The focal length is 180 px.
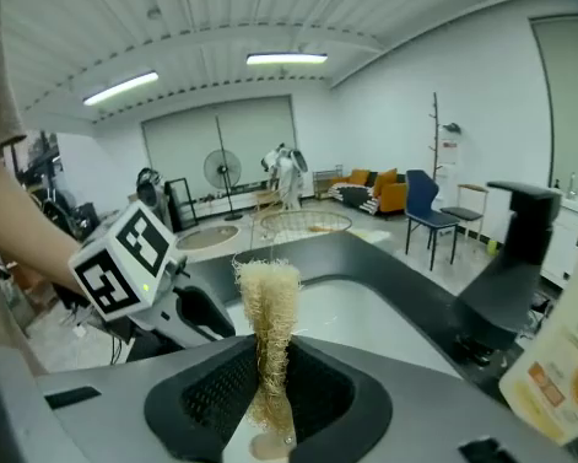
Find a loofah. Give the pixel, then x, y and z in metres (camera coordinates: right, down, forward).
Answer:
(268,286), at (-0.012, 0.033, 0.107)

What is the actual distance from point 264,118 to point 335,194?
234.4 cm

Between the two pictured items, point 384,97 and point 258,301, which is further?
point 384,97

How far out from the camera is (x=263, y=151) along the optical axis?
162.22 inches

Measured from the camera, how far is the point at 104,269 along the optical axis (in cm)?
10.2

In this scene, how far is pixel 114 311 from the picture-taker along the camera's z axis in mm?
110

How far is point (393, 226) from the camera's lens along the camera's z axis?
2464mm

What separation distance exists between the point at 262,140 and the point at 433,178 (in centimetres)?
344.2

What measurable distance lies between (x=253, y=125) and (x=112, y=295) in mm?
4539

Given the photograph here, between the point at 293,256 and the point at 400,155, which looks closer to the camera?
the point at 293,256

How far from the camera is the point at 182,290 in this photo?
0.188 meters

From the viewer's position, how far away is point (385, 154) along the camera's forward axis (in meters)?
3.103

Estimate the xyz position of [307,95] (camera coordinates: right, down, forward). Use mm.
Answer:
(472, -3176, 3856)

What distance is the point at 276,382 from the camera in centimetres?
8.7

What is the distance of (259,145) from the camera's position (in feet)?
13.305

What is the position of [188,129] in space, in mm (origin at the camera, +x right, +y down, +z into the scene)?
(-2172, -2301, 3523)

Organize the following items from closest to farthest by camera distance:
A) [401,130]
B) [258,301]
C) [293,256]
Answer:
[258,301] → [293,256] → [401,130]

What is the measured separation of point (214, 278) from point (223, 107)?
4.489 metres
